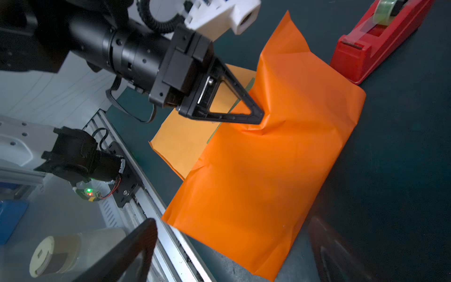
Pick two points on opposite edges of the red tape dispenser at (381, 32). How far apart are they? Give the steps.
True size ≈ 7.2 cm
Edges: (364, 15), (396, 47)
Size in pixels = √((396 - 364)² + (47 - 15)²) = 45 px
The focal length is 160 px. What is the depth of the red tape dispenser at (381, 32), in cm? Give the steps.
Depth = focal length × true size / size in pixels = 160 × 7.2 / 45 = 25.6 cm
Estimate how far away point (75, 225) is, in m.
0.417
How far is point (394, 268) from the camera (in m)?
0.177
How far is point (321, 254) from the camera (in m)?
0.087
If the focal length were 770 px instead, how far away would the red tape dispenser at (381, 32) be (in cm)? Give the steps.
Depth = focal length × true size / size in pixels = 770 × 7.2 / 45 = 123.2 cm
